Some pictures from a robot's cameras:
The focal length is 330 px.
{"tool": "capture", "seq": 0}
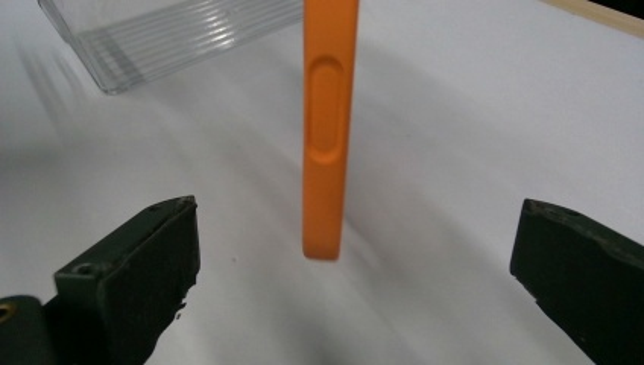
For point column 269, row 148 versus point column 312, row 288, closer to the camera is point column 312, row 288.
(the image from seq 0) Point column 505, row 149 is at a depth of 7.8 inches.
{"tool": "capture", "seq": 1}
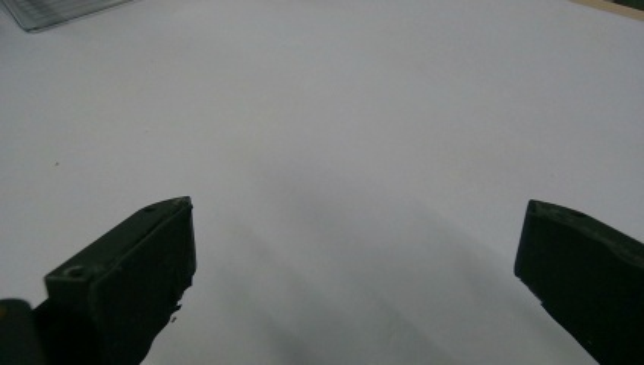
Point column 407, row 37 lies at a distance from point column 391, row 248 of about 7.5 inches.
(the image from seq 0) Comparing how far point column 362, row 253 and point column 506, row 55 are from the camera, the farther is point column 506, row 55.
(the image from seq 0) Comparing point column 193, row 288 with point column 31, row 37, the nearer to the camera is point column 193, row 288.
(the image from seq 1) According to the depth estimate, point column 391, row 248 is 5.8 inches from the camera.
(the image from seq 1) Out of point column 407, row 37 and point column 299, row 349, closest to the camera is point column 299, row 349.
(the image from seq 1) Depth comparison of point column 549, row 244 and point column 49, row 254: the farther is point column 49, row 254.
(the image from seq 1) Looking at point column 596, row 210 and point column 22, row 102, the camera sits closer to point column 596, row 210.
